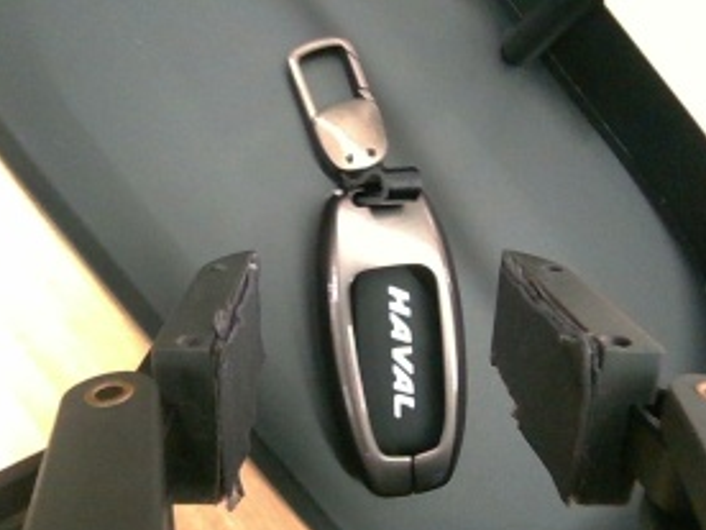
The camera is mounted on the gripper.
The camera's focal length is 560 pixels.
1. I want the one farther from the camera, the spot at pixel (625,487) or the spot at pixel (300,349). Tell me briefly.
The spot at pixel (300,349) is the more distant one.
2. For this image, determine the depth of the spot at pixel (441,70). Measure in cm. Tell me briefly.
The depth is 18.1 centimeters.
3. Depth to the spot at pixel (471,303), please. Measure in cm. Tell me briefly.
It's 17.8 centimeters away.
